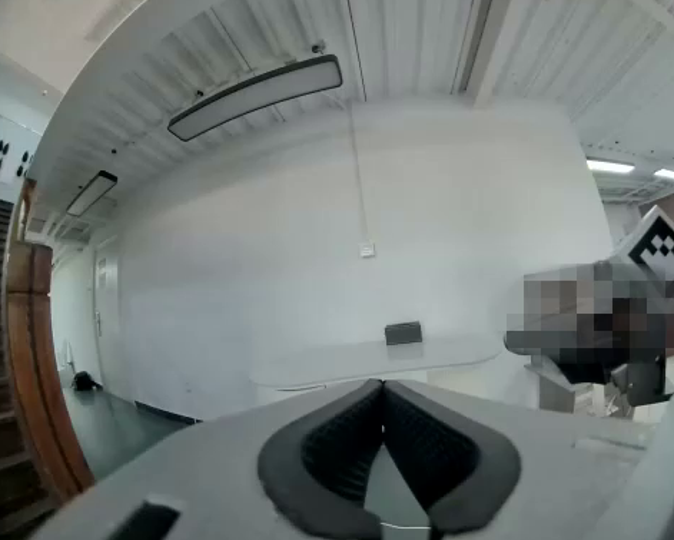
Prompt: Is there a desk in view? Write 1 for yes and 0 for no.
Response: 1

